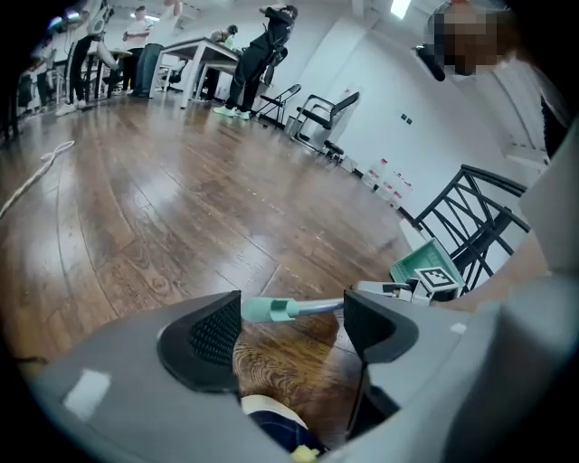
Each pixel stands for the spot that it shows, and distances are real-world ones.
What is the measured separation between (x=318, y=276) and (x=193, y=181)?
1.466 feet

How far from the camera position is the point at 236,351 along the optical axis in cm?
15.9

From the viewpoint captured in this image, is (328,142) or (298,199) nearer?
(298,199)

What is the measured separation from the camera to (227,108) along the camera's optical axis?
3.732ft

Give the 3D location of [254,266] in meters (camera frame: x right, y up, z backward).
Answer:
(-0.073, -0.080, -0.275)

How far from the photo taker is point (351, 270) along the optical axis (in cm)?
40.1

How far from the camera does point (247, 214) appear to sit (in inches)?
14.29

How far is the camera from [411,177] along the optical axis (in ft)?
5.835

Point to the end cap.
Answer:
(269, 309)

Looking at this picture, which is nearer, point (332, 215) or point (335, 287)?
point (335, 287)

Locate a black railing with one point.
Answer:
(469,217)

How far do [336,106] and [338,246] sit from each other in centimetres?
168.1

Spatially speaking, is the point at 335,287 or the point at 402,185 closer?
the point at 335,287

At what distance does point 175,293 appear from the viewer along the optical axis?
0.172 meters

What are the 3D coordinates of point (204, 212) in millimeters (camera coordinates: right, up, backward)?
(-208, 37, -299)

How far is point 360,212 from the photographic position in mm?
818

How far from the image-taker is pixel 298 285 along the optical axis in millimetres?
290

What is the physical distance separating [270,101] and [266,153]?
1.518 metres

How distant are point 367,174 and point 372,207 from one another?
126.2cm
